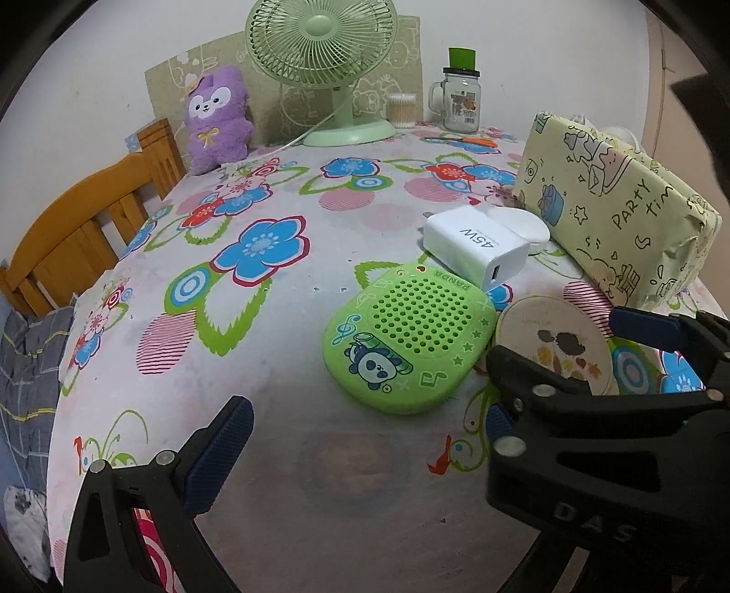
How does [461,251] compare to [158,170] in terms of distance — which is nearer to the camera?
[461,251]

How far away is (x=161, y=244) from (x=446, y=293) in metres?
0.299

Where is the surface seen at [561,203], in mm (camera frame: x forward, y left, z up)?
(164, -148, 88)

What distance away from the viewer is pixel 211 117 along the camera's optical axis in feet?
1.114

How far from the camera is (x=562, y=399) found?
63mm

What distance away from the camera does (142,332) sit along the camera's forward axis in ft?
0.521

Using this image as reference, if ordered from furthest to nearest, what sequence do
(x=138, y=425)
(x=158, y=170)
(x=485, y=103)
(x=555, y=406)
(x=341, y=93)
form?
(x=485, y=103) > (x=158, y=170) > (x=341, y=93) > (x=138, y=425) > (x=555, y=406)

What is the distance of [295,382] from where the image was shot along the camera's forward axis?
129 mm

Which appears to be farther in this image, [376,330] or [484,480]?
[376,330]

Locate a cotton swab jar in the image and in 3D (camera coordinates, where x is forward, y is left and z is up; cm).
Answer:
(402,110), at (43.9, -6.7, 41.2)

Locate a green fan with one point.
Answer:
(324, 59)

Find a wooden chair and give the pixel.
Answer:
[78, 228]

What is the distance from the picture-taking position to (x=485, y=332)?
13.0 cm

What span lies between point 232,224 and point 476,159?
0.321 meters

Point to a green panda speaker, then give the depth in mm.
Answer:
(406,342), 130 mm

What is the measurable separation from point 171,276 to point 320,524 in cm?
22.2

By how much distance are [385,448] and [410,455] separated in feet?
0.036

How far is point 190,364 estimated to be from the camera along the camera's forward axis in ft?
0.455

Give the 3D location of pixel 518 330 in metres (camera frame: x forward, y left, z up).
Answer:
(0.128, -0.076, -0.006)

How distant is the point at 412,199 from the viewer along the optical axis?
0.241 m

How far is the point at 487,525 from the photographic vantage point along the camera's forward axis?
80mm

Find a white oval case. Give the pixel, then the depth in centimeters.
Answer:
(525, 231), 17.2 centimeters

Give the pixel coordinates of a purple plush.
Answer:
(219,119)
